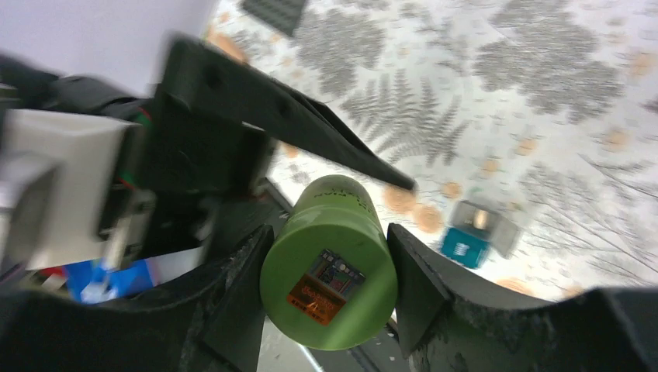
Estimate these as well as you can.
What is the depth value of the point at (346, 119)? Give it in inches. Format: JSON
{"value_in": 16.4}
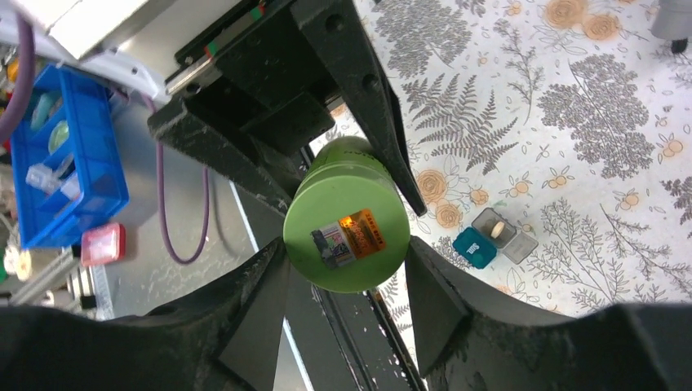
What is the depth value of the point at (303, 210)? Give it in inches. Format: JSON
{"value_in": 5.3}
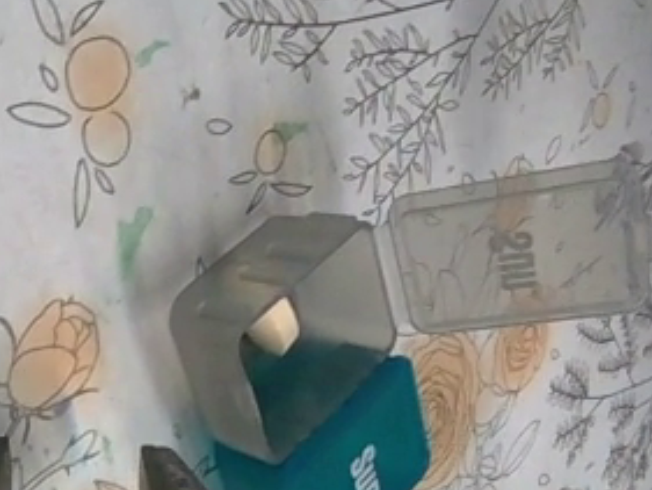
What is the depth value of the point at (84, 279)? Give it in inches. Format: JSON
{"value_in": 6.1}
